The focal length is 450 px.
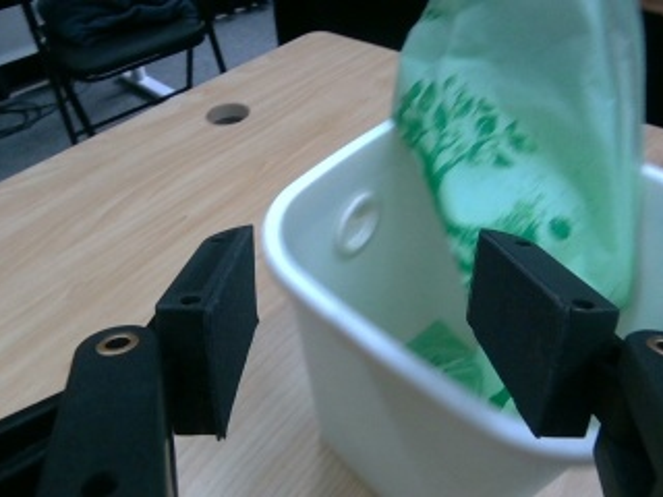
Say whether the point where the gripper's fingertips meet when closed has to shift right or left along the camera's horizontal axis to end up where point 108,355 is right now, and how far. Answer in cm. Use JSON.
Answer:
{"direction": "left", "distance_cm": 3.9}

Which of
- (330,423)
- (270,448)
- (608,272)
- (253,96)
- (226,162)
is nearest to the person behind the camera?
(608,272)

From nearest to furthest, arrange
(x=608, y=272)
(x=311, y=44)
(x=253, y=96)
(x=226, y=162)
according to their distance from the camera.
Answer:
(x=608, y=272)
(x=226, y=162)
(x=253, y=96)
(x=311, y=44)

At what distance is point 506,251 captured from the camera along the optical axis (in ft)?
0.270

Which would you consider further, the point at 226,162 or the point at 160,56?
the point at 160,56

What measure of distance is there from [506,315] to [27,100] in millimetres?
2297

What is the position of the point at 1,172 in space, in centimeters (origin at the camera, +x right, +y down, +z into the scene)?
(-113.7, -26.0, 151.4)

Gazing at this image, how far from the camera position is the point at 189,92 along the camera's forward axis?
1.800ft

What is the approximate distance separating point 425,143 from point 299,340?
6.76 inches

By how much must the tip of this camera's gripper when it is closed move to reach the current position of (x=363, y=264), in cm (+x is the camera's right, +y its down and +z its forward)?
(0.7, 0.0, 9.3)

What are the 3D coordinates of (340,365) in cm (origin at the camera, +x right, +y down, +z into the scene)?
(0.3, 4.4, 17.0)

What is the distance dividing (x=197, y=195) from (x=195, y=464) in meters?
0.238

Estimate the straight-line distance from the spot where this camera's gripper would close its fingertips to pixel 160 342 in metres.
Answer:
0.058

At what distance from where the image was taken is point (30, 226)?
38.7 centimetres

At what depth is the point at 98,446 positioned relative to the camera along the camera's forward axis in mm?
48

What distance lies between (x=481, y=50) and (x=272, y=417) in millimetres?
217

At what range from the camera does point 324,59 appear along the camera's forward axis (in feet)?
1.964

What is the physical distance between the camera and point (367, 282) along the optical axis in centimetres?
21.4

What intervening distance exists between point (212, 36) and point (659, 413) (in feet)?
4.587

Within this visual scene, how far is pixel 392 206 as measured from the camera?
20.1 centimetres

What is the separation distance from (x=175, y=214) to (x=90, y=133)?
931 millimetres

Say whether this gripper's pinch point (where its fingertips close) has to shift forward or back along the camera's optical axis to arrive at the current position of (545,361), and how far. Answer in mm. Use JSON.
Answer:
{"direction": "back", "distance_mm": 43}

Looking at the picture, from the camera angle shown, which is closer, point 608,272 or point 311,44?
point 608,272

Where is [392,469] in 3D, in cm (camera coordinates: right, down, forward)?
(2.7, 9.6, 19.6)

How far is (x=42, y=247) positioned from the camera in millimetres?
367

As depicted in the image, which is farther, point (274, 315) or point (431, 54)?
point (274, 315)

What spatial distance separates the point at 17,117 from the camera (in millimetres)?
1771
